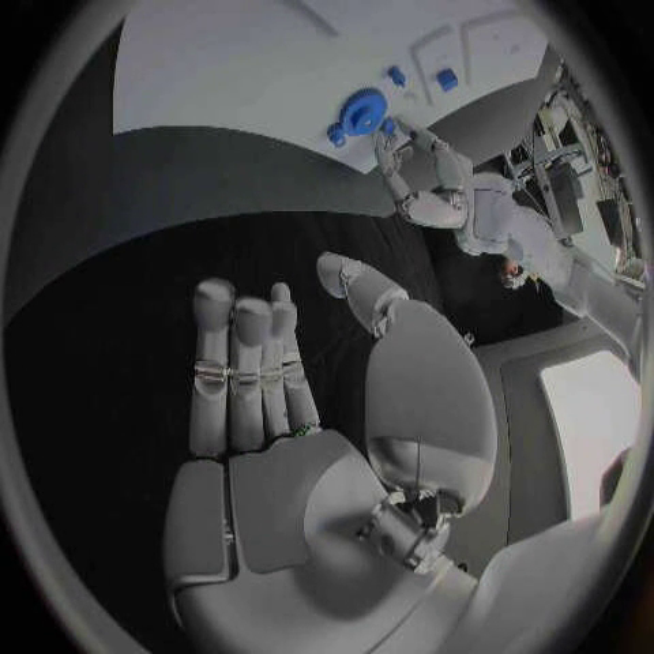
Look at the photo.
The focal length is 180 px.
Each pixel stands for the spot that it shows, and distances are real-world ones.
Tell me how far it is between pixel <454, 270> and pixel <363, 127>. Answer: 2296 millimetres
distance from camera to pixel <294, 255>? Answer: 718 millimetres
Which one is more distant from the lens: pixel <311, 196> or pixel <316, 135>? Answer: pixel <311, 196>
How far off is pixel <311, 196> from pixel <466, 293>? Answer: 2312 millimetres
